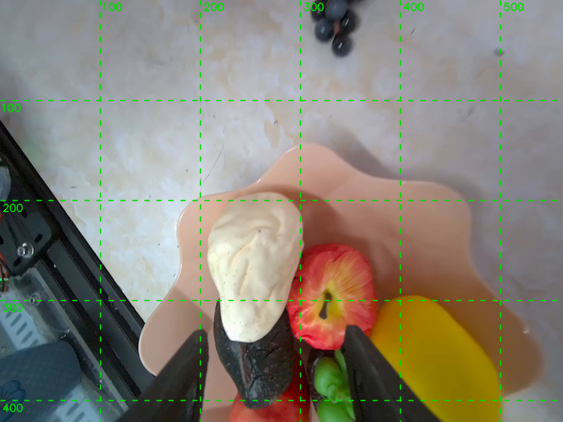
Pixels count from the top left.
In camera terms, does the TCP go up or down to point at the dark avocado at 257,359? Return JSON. {"answer": "down"}
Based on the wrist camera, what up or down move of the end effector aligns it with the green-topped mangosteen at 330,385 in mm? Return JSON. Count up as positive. {"up_mm": -81}
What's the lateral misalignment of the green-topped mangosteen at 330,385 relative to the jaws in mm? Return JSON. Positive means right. {"right_mm": 37}
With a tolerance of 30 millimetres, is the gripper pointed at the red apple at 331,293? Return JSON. {"answer": false}
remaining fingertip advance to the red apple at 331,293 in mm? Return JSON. {"answer_mm": 51}
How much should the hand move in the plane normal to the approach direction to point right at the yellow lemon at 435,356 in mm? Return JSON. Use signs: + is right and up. {"right_mm": 87, "up_mm": -38}
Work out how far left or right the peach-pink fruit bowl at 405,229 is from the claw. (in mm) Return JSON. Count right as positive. {"right_mm": 100}
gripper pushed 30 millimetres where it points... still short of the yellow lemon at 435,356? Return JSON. {"answer": false}
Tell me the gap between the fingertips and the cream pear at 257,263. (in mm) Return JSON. {"answer_mm": 46}
